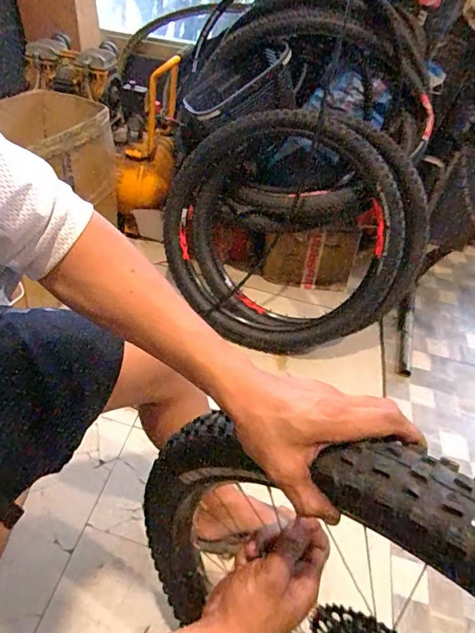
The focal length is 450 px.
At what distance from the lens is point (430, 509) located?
323 millimetres

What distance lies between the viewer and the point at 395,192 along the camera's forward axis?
1218mm

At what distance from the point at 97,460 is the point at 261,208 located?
0.87 m

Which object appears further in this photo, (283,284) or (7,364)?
(283,284)

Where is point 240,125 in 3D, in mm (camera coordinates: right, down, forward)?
(9, -610, 1359)

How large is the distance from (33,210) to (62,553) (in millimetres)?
795

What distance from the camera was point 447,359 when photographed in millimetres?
1404

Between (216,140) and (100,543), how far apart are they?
113.9 centimetres

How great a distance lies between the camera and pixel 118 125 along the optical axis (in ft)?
4.63

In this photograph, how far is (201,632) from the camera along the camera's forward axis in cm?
41.7

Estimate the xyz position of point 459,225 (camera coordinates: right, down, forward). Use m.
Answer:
(0.882, -0.368, 1.776)

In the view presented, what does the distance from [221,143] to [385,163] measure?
524 mm

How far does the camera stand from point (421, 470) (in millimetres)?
340

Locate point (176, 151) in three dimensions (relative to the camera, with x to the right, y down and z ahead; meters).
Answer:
(-0.205, -0.554, 1.435)

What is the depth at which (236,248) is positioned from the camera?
1548 mm

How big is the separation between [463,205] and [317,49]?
33.79 inches

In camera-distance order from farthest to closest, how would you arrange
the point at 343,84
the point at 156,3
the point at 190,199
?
the point at 156,3, the point at 190,199, the point at 343,84

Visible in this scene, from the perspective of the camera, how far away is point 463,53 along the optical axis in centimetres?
121.8

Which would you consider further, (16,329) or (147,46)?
(147,46)

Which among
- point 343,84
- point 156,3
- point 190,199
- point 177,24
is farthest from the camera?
point 156,3

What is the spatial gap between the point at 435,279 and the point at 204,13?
4.248 feet

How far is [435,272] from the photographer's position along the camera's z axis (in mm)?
1701
